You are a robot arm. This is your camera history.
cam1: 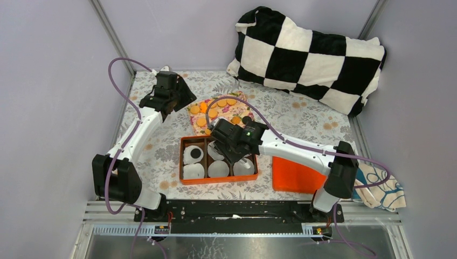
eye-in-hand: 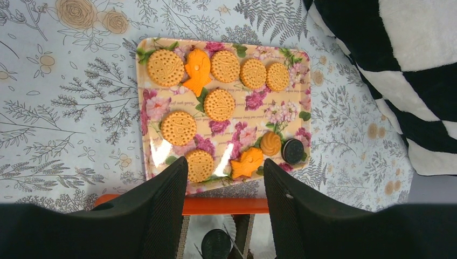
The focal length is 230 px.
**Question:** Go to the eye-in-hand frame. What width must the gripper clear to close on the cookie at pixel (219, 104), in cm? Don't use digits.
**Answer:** five centimetres

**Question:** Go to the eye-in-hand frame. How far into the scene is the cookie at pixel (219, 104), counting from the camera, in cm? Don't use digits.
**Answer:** thirty-four centimetres

